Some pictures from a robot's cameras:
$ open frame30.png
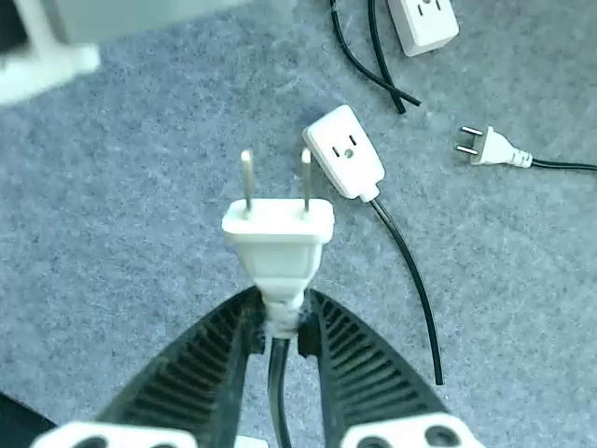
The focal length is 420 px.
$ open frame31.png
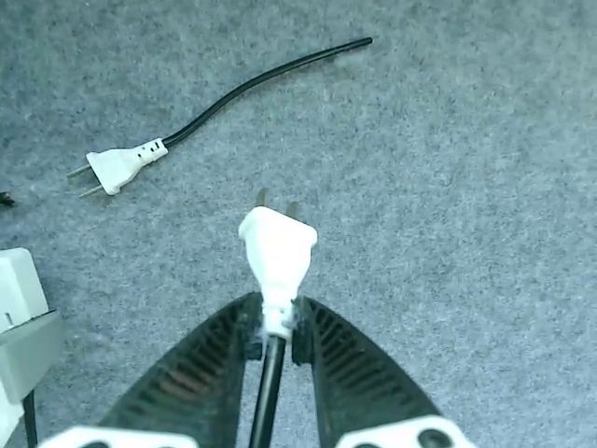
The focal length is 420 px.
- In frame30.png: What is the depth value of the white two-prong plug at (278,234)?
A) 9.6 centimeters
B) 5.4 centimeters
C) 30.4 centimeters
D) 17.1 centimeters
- A) 9.6 centimeters
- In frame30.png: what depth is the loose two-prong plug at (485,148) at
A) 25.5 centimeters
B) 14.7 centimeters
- A) 25.5 centimeters
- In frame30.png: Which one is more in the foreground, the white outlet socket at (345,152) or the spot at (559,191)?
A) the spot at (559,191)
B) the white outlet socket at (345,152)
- B) the white outlet socket at (345,152)
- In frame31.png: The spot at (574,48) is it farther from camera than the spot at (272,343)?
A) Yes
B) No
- A) Yes
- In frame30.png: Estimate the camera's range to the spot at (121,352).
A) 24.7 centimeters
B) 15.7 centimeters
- A) 24.7 centimeters
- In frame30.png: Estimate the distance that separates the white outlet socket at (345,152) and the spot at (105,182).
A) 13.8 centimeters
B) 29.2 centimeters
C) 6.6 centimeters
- A) 13.8 centimeters
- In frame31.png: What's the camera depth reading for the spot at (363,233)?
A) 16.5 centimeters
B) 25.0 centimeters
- B) 25.0 centimeters
